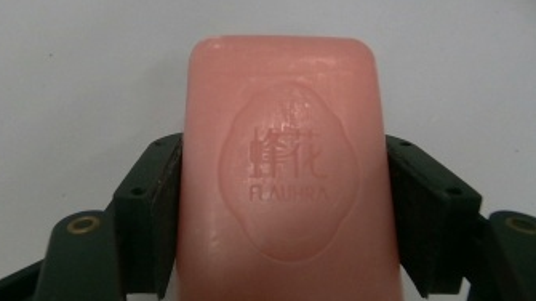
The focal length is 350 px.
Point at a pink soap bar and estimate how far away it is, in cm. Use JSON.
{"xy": [287, 263], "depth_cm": 7.2}
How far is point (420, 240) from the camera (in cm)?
7.4
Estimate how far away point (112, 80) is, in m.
0.126
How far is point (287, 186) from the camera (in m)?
0.075
